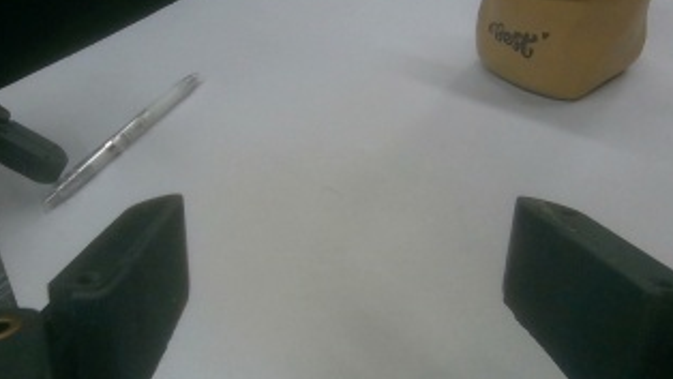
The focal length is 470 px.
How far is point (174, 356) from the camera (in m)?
0.199
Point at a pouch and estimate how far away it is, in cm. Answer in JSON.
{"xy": [566, 20], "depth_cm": 22.0}
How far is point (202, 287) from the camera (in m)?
0.221
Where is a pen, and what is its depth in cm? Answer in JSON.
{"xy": [123, 138], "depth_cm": 32.2}
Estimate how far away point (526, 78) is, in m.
0.254
